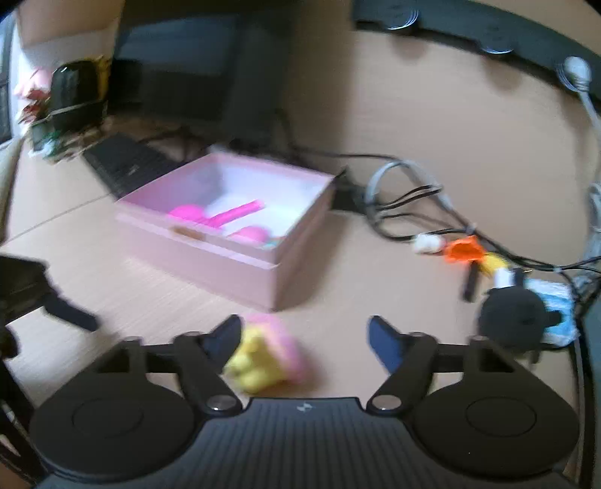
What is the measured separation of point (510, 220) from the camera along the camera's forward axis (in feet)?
1.089

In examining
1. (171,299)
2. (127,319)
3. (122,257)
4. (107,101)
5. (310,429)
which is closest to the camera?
(310,429)

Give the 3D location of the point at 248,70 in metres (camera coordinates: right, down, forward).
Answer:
(-0.086, -0.277, 0.345)

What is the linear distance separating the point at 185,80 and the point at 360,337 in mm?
523

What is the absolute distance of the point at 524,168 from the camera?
291 millimetres

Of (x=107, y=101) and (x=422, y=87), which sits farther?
(x=107, y=101)

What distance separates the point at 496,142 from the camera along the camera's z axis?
304 mm

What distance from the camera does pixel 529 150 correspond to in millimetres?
277

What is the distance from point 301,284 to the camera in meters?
0.285

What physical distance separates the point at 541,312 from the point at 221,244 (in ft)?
0.990

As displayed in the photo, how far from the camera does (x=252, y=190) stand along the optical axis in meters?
0.407

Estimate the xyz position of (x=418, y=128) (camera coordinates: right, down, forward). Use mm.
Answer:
(170, -194, 369)

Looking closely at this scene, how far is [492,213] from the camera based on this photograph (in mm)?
347

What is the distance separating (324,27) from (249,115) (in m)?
0.222

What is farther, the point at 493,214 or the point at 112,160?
the point at 112,160

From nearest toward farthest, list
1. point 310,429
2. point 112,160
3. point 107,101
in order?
point 310,429 → point 112,160 → point 107,101

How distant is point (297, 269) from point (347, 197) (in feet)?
0.543

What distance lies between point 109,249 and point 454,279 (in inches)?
17.10

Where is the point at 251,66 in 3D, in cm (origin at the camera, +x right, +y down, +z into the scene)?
(-8.1, -27.9, 33.9)

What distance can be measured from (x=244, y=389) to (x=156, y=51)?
0.672 m

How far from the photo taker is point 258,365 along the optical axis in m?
0.169

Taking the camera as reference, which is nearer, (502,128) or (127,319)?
(127,319)

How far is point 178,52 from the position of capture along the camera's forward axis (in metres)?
0.401
